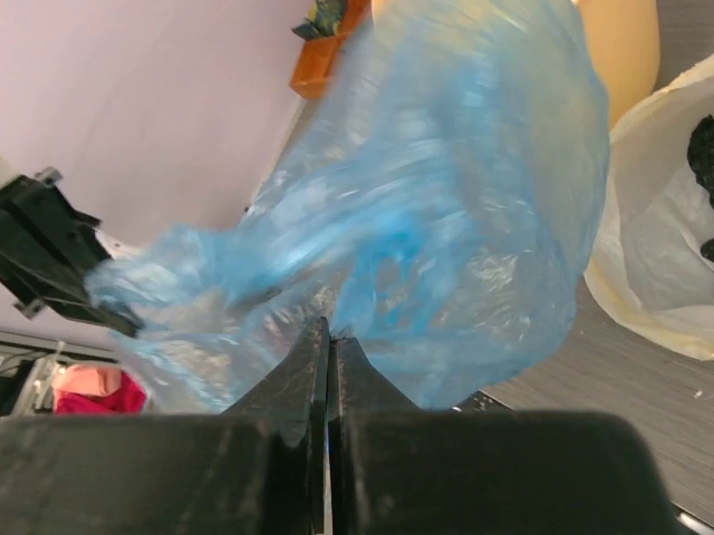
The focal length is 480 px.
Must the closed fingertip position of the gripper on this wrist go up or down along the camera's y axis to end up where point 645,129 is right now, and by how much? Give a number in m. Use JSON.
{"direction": "up", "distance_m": 0.131}

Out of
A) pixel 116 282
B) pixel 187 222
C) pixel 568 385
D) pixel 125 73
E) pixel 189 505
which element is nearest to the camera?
pixel 189 505

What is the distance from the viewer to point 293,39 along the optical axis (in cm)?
95.0

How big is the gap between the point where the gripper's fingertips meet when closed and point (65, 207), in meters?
0.28

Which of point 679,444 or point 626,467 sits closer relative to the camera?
point 626,467

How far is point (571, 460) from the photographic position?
3.3cm

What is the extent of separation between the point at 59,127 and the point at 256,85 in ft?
1.17

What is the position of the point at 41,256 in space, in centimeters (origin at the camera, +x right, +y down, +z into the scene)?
(-21.5, -0.7, 31.9)

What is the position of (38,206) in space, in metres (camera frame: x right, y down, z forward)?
(-0.218, -0.042, 0.321)

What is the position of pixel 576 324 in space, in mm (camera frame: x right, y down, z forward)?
(232, 61, 518)

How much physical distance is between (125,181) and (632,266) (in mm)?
771

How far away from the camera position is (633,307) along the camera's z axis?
46.6cm

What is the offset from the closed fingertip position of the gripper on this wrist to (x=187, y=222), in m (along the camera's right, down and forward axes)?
(-0.319, -0.107, 0.775)

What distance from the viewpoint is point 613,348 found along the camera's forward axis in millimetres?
490

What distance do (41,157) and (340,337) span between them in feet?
2.59

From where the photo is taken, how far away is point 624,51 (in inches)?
17.62

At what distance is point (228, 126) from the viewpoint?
0.92m

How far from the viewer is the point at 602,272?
50.4cm

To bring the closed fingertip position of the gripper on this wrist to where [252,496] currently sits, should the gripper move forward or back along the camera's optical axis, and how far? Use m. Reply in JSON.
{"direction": "back", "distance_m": 0.114}

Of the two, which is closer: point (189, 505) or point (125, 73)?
point (189, 505)

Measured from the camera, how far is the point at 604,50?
430 mm

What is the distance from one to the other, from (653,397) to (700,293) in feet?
0.35

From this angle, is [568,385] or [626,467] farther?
[568,385]

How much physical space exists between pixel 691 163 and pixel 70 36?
825mm

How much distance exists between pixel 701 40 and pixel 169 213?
82.2 cm

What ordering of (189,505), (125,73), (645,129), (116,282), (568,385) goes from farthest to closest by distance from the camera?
(125,73) > (568,385) > (645,129) > (116,282) > (189,505)

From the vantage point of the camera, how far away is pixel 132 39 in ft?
2.51
